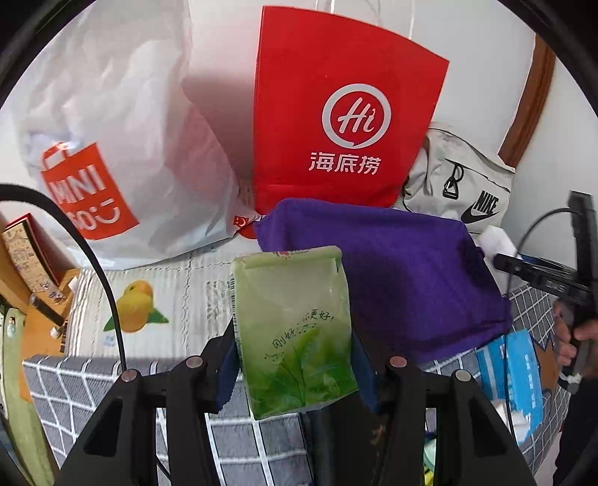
<question>What depth does the camera see the red paper bag at (344, 108) at? Tell me briefly.</question>
<answer>8.1 inches, roughly.</answer>
<question>How much more distant than the spot at (327, 353) is the spot at (185, 217)? Tell me briefly.</question>
<answer>Just about 4.1 inches.</answer>
<question>Can you tell if the spot at (364, 118) is closer to the camera than the green tissue pack at (293, 329)? Yes or no?</question>
<answer>No</answer>
<question>Determine the distance from the spot at (302, 280) to the green tissue pack at (293, 329). Tell me briefly.</question>
<answer>approx 0.8 inches</answer>
